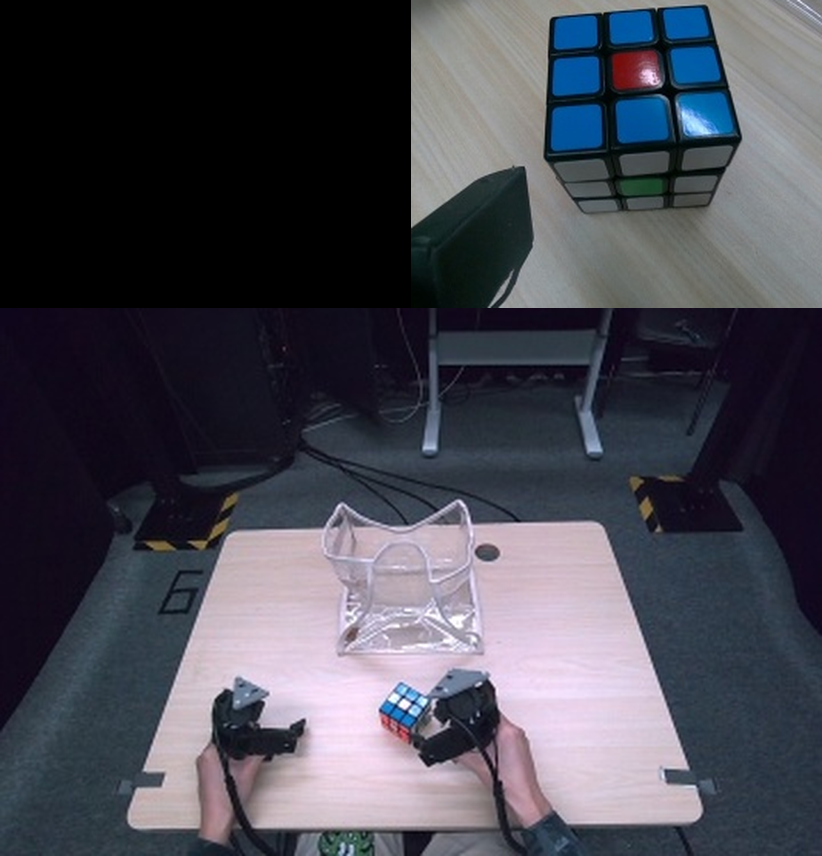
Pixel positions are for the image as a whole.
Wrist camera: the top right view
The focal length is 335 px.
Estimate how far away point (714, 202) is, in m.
0.145
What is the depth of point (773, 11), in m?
0.196
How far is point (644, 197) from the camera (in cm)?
12.7
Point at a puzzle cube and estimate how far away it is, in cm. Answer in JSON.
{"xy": [636, 110], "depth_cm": 9.8}
